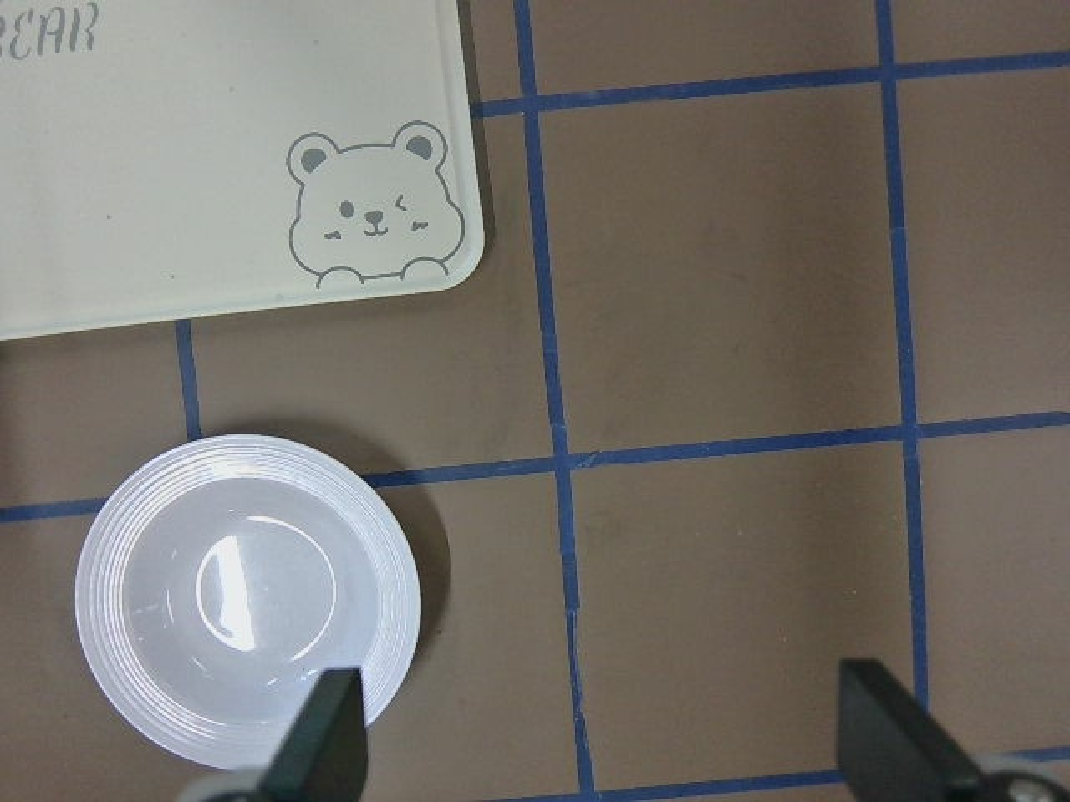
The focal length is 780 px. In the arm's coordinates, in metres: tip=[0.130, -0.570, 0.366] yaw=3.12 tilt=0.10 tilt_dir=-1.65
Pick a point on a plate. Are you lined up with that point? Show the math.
Plate: at (246, 568)
Where the gripper would land: (555, 481)
Gap right in the image: about -0.211 m
Gap up in the image: about -0.055 m
Image right, in the arm's axes = (cos(yaw), sin(yaw)) = (cos(3.12), sin(3.12)) = (-1.000, 0.022)
Image up, in the arm's axes = (-sin(yaw), cos(yaw)) = (-0.022, -1.000)
Move = gap right * image right + gap up * image up = -0.211 * (-1.000, 0.022) + (-0.055) * (-0.022, -1.000) = (0.212, 0.050) m
New position = tip + move = (0.130, -0.570) + (0.212, 0.050) = (0.342, -0.520) m
Distance to move = sqrt(0.212^2 + 0.050^2) = 0.218 m
Lined up (within 0.02 m)? 0.218 >= 0.02, so no
